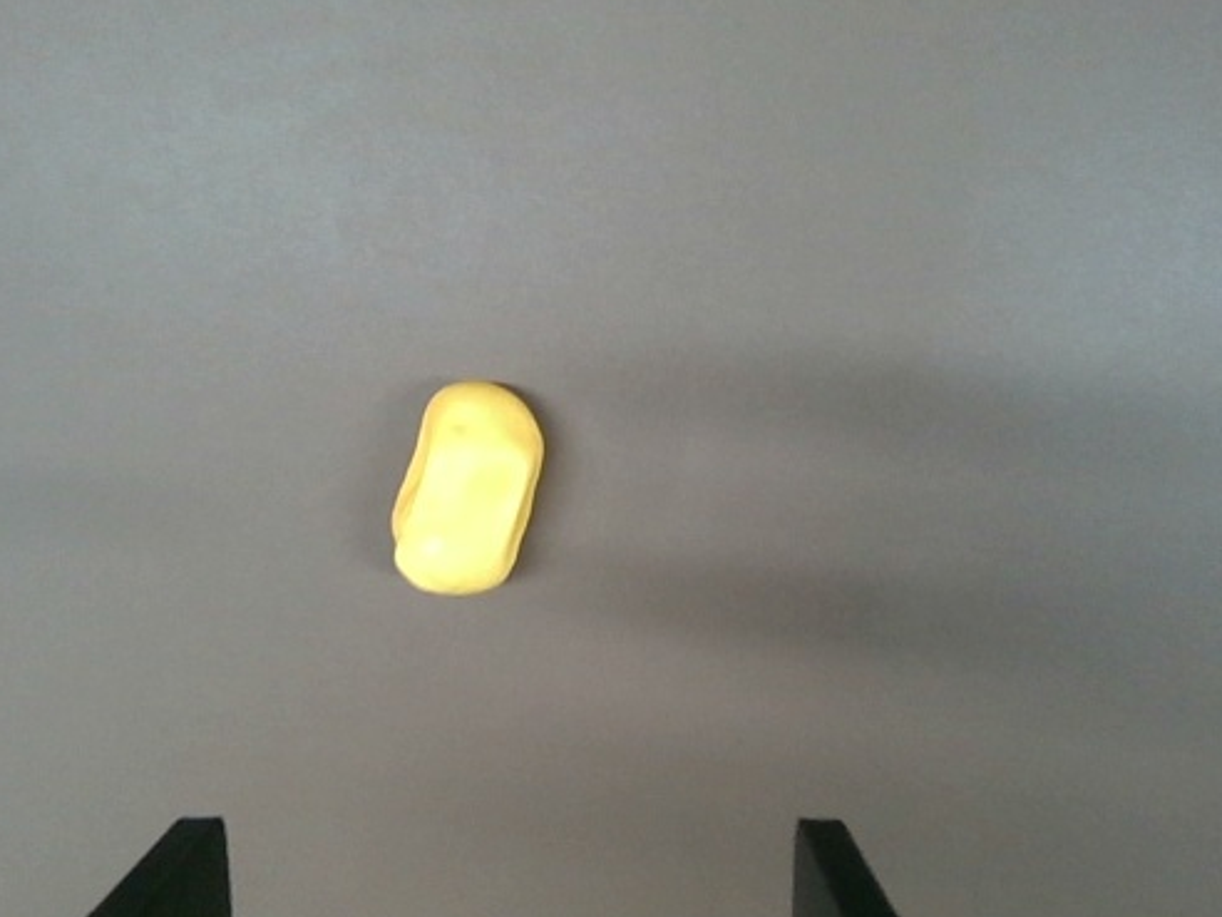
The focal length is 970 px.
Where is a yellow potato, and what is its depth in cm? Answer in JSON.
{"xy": [463, 505], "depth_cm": 37.5}
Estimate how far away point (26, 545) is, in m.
0.437
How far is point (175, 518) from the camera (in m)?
0.431
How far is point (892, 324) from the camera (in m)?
0.401
